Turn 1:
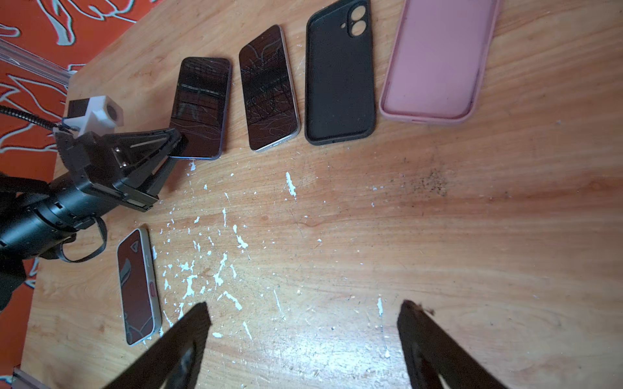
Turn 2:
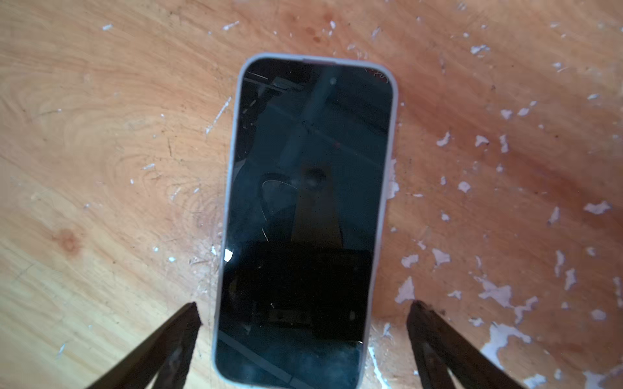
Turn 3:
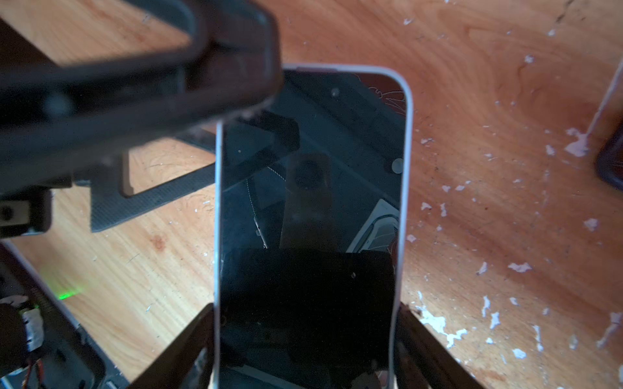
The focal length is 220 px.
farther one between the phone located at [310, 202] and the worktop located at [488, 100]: the worktop
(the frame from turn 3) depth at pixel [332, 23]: 0.167 metres
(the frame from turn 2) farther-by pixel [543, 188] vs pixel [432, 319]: 0.029 metres
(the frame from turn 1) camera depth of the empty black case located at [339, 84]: 0.229 metres
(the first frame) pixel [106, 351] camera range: 0.356 metres
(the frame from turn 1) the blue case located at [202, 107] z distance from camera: 0.305 metres
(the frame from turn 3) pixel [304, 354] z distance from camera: 0.090 metres
